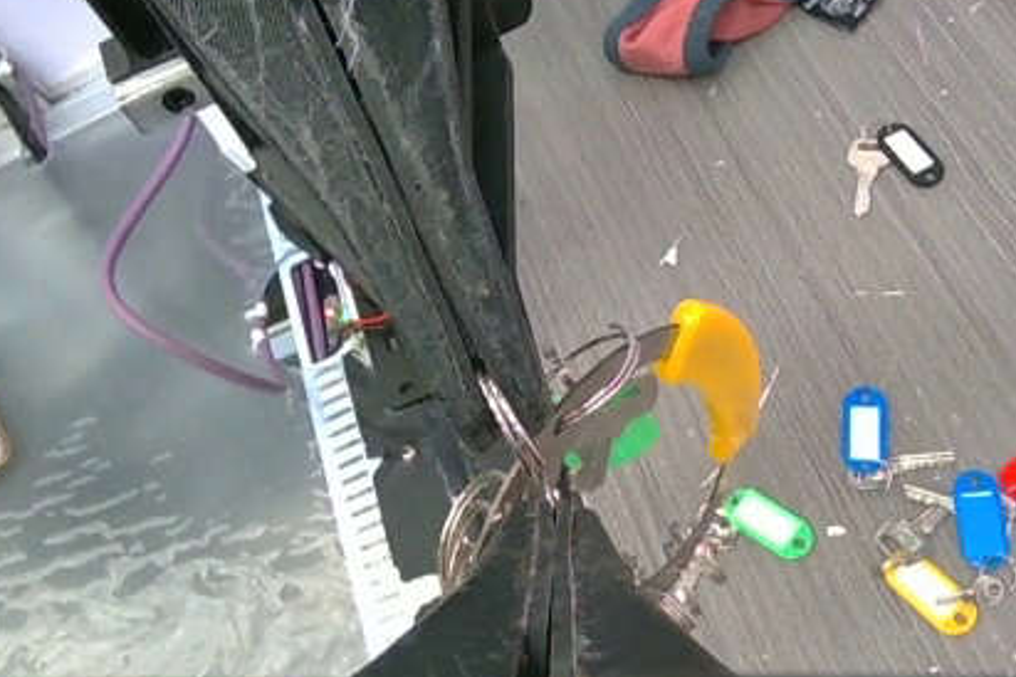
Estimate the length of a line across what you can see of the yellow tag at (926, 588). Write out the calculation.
Actual size ~ 4.3 cm
Edges: (901, 563), (969, 631)
Size in the image = sqrt((969 - 901)**2 + (631 - 563)**2) = 96 px
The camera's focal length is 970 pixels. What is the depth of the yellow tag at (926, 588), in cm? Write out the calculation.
Depth = focal length * actual size / size in the image = 970 * 4.3 / 96 = 43.4 cm
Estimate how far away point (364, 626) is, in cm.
53.0
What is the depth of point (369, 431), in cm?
57.6
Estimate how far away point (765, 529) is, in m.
0.490
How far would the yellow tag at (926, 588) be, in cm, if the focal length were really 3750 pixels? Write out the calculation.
Depth = focal length * actual size / size in the image = 3750 * 4.3 / 96 = 168.0 cm
